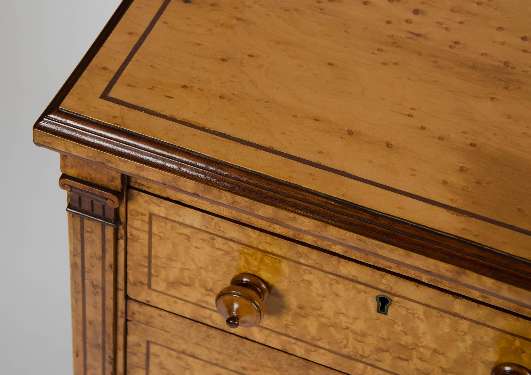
Along its longest axis, how long is the notched carved block? Tell me briefly.

It measures roughly 6.2 centimeters.

i wonder if the turned wooden knob located at 243,301 is wider than 10 centimeters
(Y/N)

N

Let me know the depth of the notched carved block. Tell me briefly.

It's 92.2 centimeters away.

How far is it from the notched carved block located at 91,199 over to the turned wooden knob located at 243,301? Tell me briefly.

Estimated: 16.5 centimeters.

